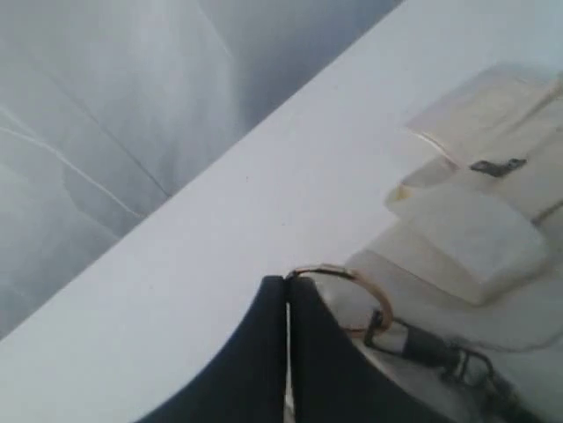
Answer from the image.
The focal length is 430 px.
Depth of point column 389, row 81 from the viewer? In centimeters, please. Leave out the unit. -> 47.8
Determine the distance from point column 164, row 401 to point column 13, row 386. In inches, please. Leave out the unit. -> 6.9
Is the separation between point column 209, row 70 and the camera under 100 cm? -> yes
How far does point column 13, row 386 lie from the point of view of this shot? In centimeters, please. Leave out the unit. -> 41.6
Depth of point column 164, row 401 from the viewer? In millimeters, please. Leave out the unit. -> 350
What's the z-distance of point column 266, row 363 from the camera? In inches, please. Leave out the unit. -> 3.0
